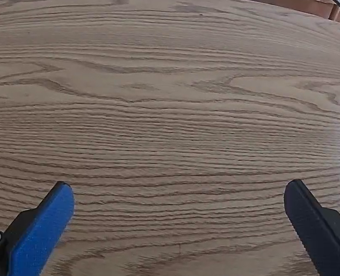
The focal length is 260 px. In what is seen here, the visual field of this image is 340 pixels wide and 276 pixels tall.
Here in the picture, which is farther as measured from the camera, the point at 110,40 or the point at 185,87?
the point at 110,40

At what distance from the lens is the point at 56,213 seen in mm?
96

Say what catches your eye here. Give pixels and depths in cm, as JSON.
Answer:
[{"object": "wood-grain desk", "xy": [157, 90], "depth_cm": 24.2}]

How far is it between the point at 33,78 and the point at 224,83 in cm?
19.8

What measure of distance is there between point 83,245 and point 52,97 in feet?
0.46

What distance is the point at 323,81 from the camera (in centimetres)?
27.8

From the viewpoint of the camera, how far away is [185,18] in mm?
316

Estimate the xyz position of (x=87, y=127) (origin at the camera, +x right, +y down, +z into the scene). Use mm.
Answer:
(-70, -8, 211)

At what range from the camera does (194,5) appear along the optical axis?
337 millimetres

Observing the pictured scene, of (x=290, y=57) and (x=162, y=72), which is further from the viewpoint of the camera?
(x=290, y=57)

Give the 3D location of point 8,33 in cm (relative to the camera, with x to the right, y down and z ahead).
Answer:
(-21.5, -13.1, 27.3)

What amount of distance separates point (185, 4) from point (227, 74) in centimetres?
14.9

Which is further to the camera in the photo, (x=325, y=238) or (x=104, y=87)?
(x=104, y=87)

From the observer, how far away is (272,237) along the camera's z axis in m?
0.17

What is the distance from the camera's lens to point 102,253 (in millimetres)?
158

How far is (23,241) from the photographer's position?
0.07m

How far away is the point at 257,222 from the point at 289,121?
111 millimetres

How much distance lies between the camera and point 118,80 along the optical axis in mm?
243
